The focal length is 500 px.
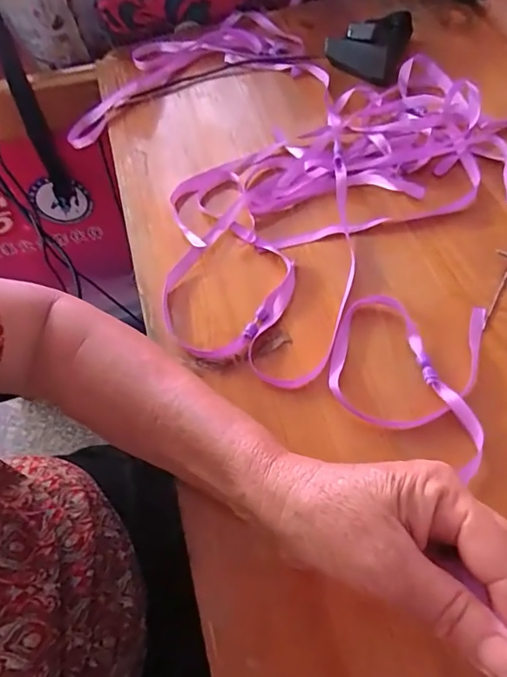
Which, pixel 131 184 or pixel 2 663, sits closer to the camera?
pixel 2 663

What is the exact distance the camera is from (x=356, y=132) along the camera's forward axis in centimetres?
46.1

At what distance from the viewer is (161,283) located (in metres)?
0.41

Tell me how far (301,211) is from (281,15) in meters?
0.32

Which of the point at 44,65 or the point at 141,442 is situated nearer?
the point at 141,442

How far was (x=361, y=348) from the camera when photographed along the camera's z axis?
351mm

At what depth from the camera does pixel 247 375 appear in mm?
352

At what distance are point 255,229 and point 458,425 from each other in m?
0.23

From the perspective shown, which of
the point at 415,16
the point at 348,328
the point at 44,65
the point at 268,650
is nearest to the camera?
the point at 268,650

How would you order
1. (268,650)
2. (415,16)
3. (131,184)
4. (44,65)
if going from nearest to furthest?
(268,650)
(131,184)
(415,16)
(44,65)

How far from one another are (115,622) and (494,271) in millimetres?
397

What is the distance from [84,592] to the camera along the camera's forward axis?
37.0cm

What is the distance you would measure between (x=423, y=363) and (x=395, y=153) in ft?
0.69

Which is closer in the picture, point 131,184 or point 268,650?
point 268,650

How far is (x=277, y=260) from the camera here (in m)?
0.40

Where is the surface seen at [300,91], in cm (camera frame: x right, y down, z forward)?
(5.3, -26.9, 55.5)

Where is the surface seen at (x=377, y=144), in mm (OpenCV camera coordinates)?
(112, -173, 448)

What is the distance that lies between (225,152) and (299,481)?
36.4 centimetres

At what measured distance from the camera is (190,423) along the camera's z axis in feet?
0.87

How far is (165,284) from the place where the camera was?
0.41 metres

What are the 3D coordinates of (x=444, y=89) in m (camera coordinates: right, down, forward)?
(0.188, -0.244, 0.489)

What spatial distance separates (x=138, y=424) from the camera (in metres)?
0.28

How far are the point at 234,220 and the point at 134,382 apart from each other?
0.20 m
